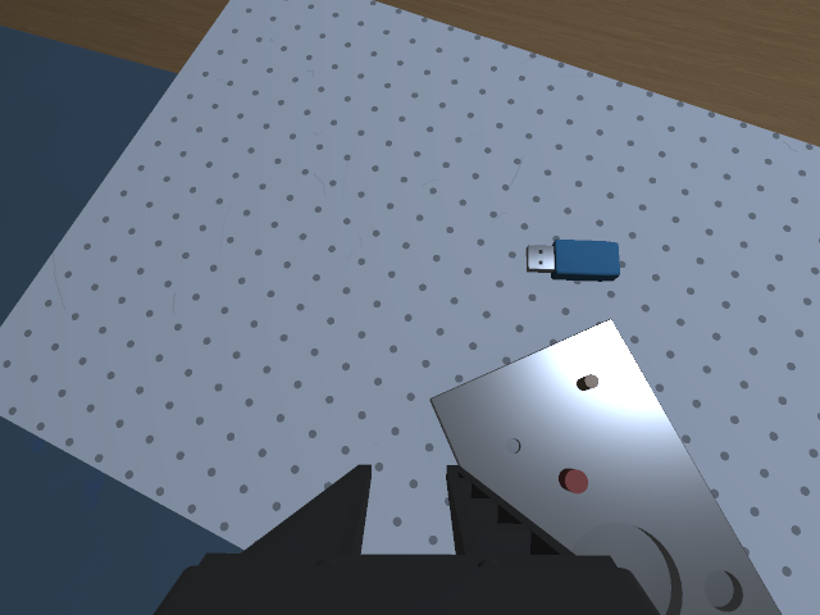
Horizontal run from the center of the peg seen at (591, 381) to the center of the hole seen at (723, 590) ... 8.7 cm
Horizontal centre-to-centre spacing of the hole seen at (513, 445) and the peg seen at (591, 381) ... 3.9 cm
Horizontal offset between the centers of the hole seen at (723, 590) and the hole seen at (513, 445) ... 9.0 cm
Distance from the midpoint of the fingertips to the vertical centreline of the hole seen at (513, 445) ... 4.2 cm
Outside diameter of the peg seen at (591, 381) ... 0.5 cm
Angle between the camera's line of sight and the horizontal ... 74°
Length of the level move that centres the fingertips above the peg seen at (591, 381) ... 7.9 cm
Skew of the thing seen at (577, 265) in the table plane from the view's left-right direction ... 3°
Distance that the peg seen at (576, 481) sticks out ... 0.9 cm
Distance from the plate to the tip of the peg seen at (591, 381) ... 1.1 cm
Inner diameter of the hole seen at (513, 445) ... 0.6 cm
